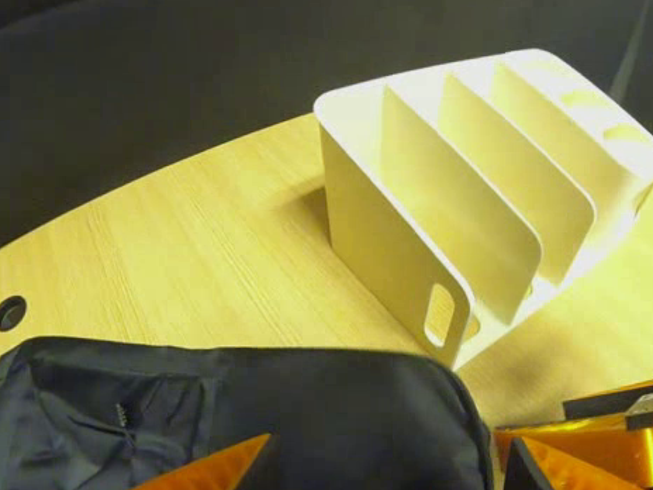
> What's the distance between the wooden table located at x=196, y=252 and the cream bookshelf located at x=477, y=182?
34.8 cm
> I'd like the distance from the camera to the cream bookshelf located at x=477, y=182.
37.6 cm
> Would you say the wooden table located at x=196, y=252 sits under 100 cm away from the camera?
yes
